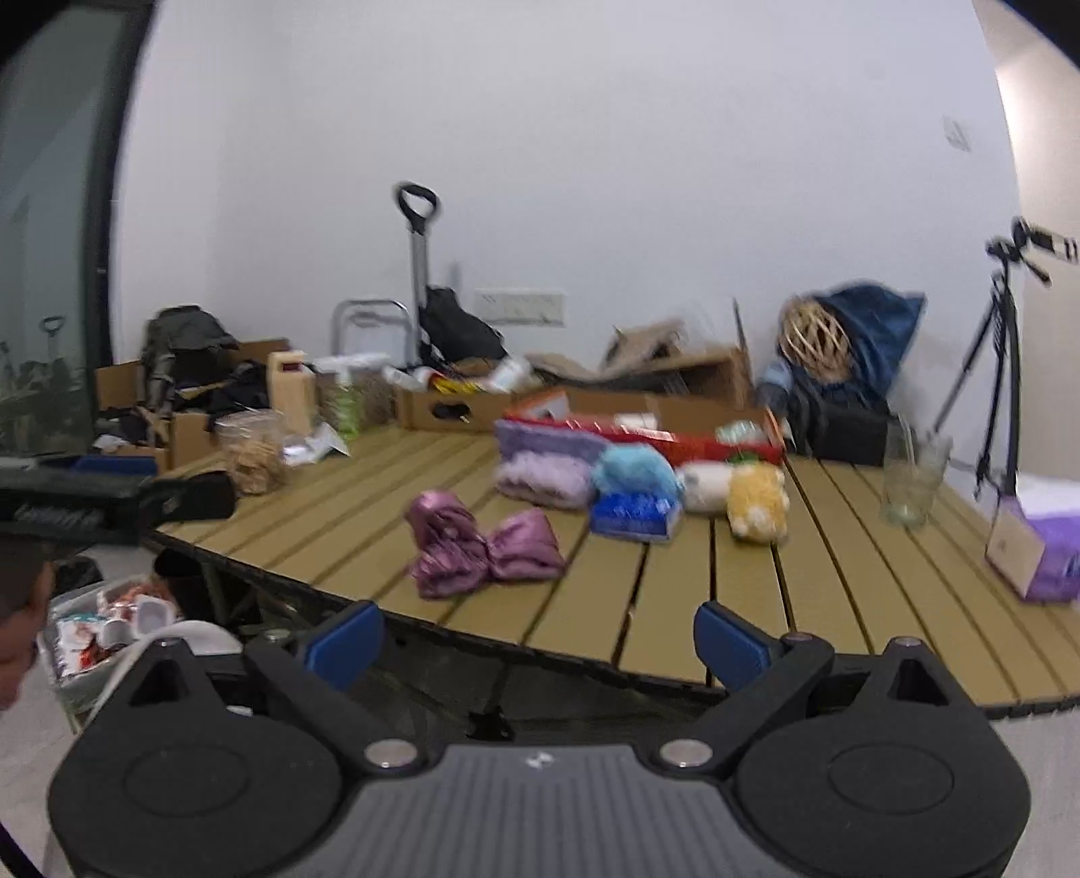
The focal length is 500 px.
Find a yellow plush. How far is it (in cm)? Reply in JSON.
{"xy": [758, 510], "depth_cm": 41.9}
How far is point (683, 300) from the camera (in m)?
1.20
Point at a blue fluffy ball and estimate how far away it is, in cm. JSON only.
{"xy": [634, 469], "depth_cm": 47.1}
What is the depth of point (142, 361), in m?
1.36
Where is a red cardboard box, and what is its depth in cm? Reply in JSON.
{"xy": [674, 438], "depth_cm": 53.5}
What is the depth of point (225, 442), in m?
0.52
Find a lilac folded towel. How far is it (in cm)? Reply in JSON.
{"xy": [541, 476], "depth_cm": 50.3}
